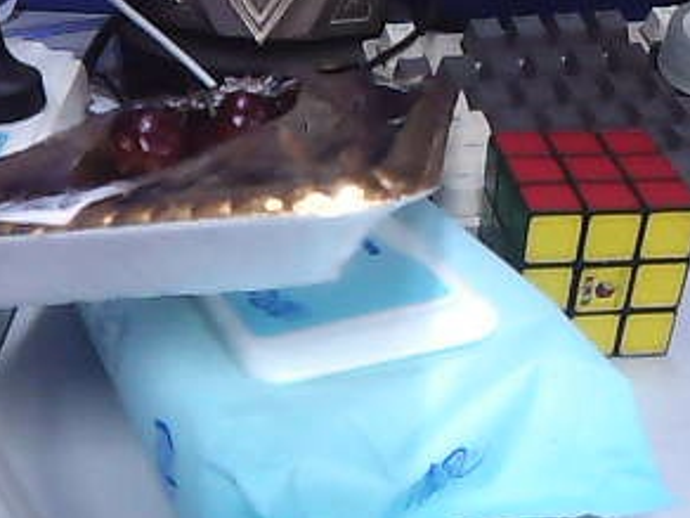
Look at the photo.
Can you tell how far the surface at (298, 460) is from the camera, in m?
Roughly 0.247 m from the viewpoint.

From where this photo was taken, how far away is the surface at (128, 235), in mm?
219 mm.

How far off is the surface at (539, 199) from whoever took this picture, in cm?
32.4 cm from the camera.

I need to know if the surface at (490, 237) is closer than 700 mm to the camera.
yes

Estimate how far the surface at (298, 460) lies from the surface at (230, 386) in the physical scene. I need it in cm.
Roughly 2.9 cm in a straight line.

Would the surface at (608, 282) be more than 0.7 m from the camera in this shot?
no

